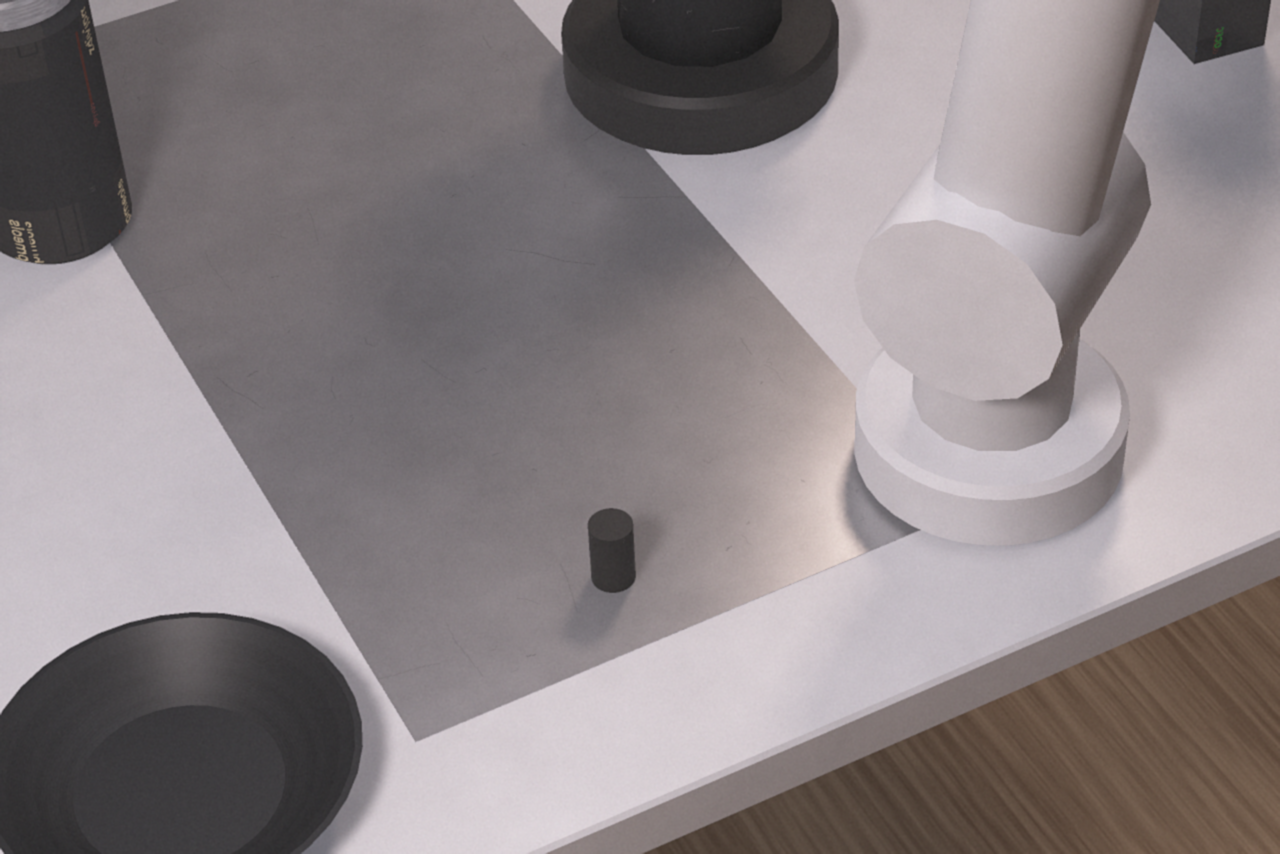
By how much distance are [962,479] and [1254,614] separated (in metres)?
0.915

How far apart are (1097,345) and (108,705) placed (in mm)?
467

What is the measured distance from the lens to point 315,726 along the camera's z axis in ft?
3.448

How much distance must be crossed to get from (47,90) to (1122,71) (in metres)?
0.498

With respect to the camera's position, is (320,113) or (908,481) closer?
(908,481)

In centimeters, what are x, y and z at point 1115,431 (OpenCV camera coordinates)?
(19.9, 0.2, 112.3)

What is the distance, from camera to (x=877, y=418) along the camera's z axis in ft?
3.719

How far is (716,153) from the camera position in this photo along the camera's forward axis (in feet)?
4.335

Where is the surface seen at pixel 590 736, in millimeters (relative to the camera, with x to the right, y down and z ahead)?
(-20, 122, 1059)

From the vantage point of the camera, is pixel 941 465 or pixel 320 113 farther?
pixel 320 113

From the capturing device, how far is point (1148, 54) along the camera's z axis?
4.504ft

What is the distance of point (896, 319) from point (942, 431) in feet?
0.235

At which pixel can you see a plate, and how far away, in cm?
[178,742], 105.9 cm

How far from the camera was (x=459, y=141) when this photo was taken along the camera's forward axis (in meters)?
1.340

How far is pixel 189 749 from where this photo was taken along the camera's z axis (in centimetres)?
105.7

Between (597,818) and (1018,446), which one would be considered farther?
(1018,446)

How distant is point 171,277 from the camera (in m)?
1.272

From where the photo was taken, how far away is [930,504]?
3.659ft
